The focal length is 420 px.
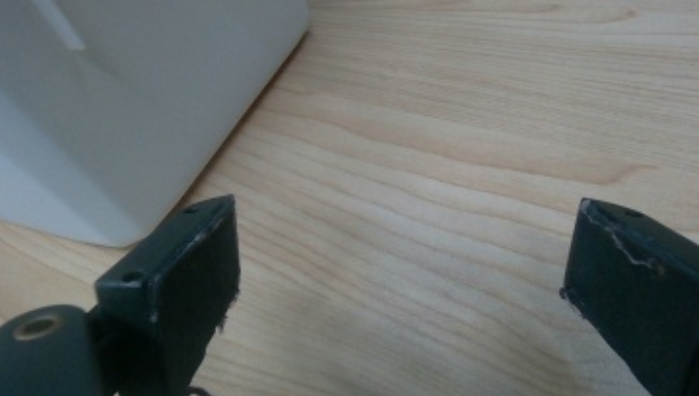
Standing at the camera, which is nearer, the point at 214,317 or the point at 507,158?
the point at 214,317

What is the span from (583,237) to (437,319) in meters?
0.05

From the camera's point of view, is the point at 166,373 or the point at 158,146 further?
the point at 158,146

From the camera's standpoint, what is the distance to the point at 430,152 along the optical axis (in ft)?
0.52

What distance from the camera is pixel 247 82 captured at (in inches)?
7.27

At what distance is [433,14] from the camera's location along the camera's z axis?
221mm

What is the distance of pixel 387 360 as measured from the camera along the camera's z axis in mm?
114

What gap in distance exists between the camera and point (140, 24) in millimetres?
133

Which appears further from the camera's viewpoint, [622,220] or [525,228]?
[525,228]

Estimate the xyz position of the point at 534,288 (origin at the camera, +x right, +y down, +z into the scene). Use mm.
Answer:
(53, 26, 118)

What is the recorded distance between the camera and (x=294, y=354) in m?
0.12

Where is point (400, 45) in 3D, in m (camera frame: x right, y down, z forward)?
(0.026, -0.075, 0.208)

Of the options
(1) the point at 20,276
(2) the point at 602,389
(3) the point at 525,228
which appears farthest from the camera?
(1) the point at 20,276

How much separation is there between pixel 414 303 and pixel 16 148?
0.12 m

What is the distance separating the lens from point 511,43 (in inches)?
7.58

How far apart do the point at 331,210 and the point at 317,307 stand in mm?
37

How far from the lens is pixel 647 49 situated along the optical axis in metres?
0.17

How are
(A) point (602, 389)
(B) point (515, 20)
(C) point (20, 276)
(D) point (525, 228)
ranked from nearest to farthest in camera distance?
1. (A) point (602, 389)
2. (D) point (525, 228)
3. (C) point (20, 276)
4. (B) point (515, 20)

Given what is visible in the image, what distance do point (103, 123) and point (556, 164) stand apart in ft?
0.48

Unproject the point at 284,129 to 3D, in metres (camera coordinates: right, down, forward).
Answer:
(-0.028, -0.030, 0.184)

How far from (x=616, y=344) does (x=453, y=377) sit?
42 millimetres

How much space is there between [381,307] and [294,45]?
0.15 m

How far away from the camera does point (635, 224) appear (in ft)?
0.25
